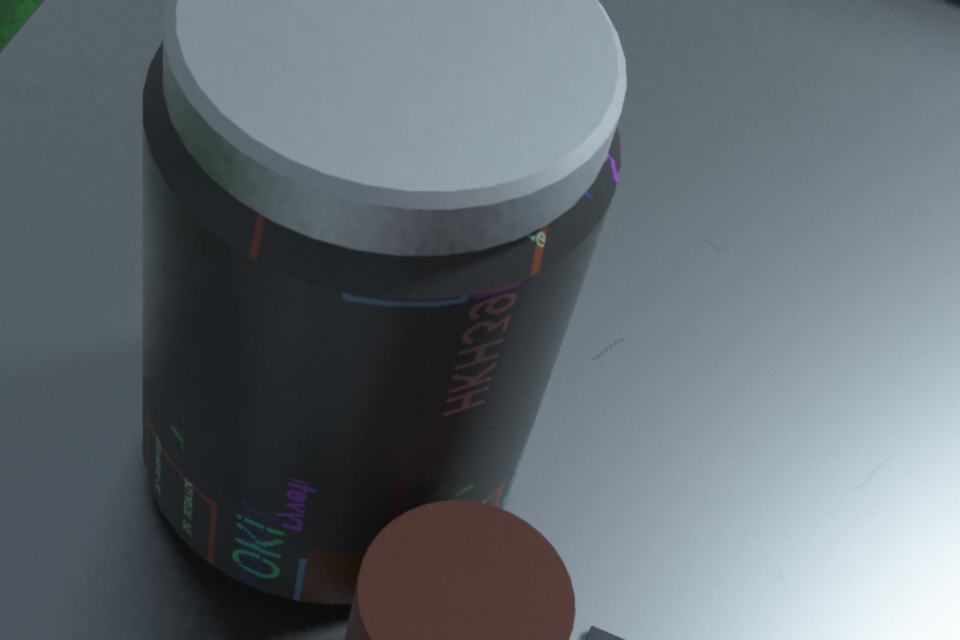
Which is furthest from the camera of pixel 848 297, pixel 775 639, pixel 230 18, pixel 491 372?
pixel 848 297

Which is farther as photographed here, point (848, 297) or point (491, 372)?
point (848, 297)

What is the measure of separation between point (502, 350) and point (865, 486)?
0.486 feet

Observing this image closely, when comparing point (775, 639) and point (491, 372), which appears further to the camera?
point (775, 639)

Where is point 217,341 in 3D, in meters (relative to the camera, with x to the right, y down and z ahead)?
(-0.047, 0.004, 0.266)

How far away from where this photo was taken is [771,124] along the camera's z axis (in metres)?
0.46

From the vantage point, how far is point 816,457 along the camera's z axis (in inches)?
14.94

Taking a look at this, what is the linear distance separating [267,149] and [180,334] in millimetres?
56

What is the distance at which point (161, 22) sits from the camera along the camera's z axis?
439mm

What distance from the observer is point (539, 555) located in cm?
29.1

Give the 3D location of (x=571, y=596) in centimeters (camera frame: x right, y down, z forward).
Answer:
(1.7, 5.3, 28.6)

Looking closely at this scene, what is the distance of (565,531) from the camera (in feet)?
1.16

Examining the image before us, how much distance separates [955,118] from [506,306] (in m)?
0.27

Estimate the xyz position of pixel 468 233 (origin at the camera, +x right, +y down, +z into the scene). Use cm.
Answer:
(-0.2, -1.4, 24.0)

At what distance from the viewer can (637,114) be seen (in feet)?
1.47

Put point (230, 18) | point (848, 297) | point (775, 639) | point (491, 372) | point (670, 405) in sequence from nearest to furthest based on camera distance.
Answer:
point (230, 18)
point (491, 372)
point (775, 639)
point (670, 405)
point (848, 297)

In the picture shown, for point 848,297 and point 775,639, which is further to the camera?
point 848,297

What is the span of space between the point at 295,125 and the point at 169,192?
2.9 cm

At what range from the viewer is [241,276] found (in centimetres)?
24.9

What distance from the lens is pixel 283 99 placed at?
24.0 centimetres

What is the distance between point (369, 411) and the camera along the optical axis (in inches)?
10.56

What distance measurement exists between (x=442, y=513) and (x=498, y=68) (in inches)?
3.54

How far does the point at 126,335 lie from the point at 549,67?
0.15m
